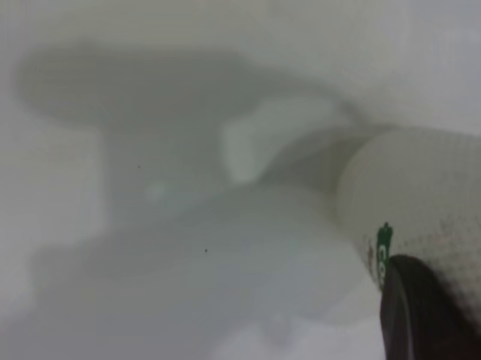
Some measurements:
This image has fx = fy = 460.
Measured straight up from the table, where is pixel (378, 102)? 0 millimetres
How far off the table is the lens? 211 millimetres
